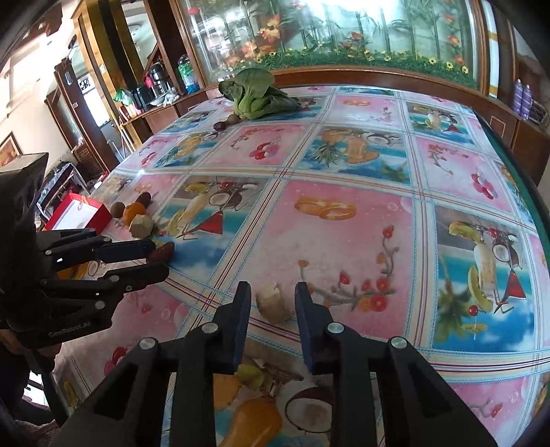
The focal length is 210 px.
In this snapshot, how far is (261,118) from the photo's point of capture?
0.347m

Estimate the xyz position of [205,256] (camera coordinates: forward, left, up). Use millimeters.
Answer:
(167, 55, -20)

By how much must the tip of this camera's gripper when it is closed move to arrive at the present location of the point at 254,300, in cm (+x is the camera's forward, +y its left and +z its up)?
(0.4, 1.3, -0.8)

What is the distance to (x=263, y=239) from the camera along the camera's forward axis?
16.5 cm

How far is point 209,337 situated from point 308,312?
43 millimetres

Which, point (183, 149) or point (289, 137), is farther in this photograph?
point (183, 149)

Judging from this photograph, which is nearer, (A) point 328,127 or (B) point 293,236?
(B) point 293,236

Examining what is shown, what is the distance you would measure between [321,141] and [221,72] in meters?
1.302

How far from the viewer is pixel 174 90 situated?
1.168 meters

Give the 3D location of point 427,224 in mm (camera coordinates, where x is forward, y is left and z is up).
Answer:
(137, -124, 6)

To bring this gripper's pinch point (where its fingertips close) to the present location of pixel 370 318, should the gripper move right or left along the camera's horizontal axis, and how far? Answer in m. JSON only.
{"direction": "right", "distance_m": 0.056}

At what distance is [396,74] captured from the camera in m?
0.679

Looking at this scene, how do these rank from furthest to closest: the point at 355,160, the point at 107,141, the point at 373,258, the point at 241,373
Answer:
the point at 107,141 → the point at 355,160 → the point at 373,258 → the point at 241,373

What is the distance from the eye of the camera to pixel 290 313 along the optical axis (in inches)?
4.76

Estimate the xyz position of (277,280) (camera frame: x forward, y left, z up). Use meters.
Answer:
(0.139, -0.003, -0.032)

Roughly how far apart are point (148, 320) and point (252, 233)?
0.112 metres

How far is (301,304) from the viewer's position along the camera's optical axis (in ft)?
0.311

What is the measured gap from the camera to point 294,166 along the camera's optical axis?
217mm

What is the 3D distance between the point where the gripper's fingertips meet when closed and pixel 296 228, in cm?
5.5

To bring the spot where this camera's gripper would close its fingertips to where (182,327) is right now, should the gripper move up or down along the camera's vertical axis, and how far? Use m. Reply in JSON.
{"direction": "down", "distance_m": 0.030}

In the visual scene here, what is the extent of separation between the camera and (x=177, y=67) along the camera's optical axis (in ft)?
3.262

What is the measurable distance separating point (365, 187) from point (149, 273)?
0.191 metres

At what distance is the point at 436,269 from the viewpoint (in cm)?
11.3

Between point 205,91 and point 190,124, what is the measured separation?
1.018m

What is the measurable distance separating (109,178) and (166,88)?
1475mm

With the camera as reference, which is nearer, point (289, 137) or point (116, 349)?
point (116, 349)

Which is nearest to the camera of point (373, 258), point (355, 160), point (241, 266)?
point (373, 258)
